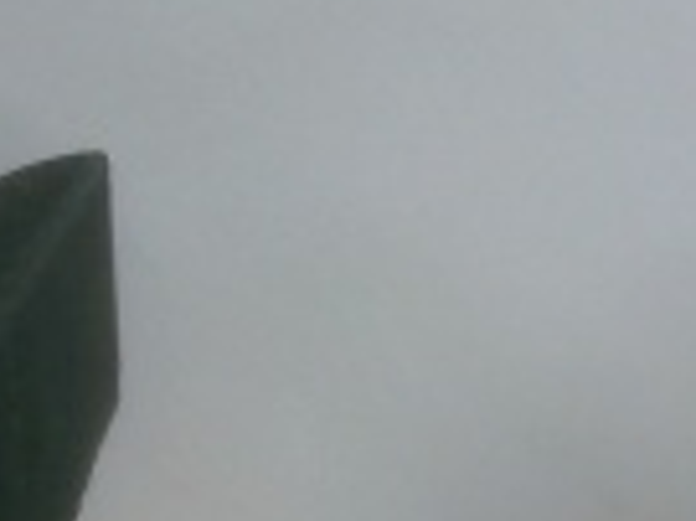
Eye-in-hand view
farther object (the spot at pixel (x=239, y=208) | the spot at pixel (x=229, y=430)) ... spot at pixel (x=239, y=208)
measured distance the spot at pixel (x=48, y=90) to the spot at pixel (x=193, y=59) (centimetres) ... 6
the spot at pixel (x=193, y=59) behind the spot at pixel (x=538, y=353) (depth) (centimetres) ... 11
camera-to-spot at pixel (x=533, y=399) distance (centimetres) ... 33
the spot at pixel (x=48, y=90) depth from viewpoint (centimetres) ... 45
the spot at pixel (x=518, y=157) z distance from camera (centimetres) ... 40
